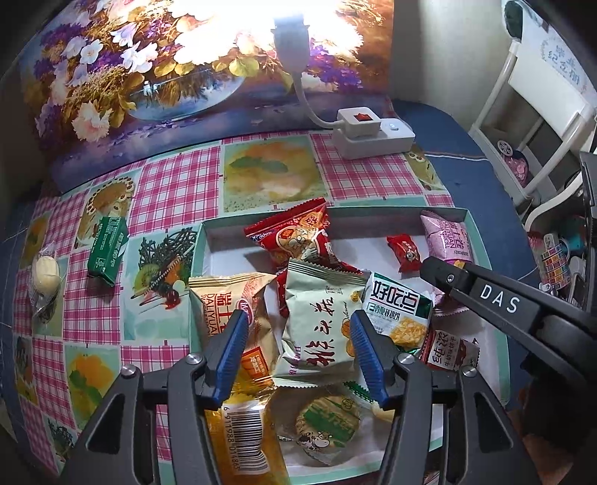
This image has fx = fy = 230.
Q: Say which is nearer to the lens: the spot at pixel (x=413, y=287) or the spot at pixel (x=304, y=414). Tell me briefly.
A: The closer one is the spot at pixel (x=304, y=414).
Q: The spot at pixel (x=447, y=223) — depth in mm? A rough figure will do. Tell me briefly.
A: I'd estimate 196 mm.
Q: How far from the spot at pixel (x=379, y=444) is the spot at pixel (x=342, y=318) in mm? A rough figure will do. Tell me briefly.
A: My estimate is 132 mm.
